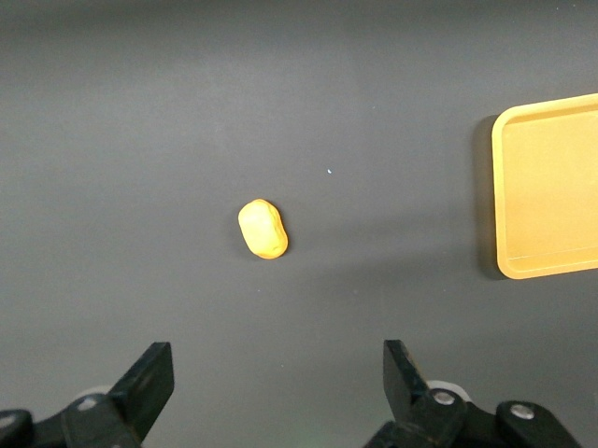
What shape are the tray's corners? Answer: Rounded
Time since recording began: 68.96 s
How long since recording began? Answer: It has been 68.96 seconds since recording began.
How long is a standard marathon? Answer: About 42.2 kilometres
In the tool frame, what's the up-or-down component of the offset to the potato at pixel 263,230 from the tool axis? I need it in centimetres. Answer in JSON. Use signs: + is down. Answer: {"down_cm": -2.7}
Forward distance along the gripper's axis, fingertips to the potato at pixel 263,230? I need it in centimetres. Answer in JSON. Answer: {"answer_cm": 36.5}
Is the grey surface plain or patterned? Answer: Mostly plain, with tiny specks
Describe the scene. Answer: A small yellow, lumpy object lies on a plain grey surface. Part of a yellow tray is visible at the right edge, and two black gripper fingers reach in from the bottom.
